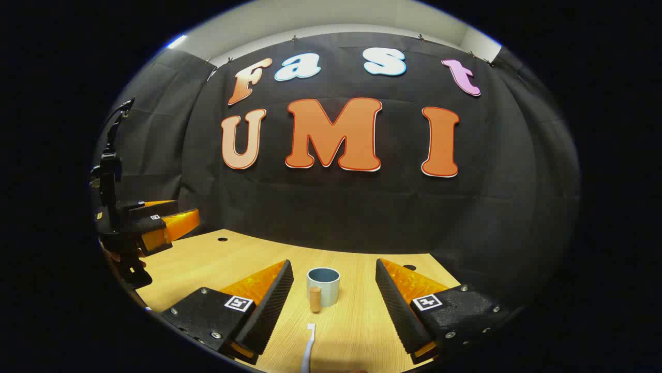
Q: What distance is the short wooden handle at (315, 299) from the camera at in millimetres?
A: 270 mm
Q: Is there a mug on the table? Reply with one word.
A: Yes
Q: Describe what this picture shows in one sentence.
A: A fisheye view shows a gripper's two black and orange jaws on either side of a pale mug with a wood-coloured handle on a light wooden table, with big letters reading "Fast UMI" on a black backdrop behind.
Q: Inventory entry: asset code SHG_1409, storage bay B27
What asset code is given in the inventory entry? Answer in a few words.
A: SHG_1409
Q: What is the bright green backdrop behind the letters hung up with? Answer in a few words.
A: The backdrop is black, not green.
Q: Camera distance of the spot at (353, 120) in millimetres?
A: 547 mm
Q: In three-dimensional space, how far apart are the spot at (466, 138) and the spot at (353, 120) in millimetres?
A: 466 mm
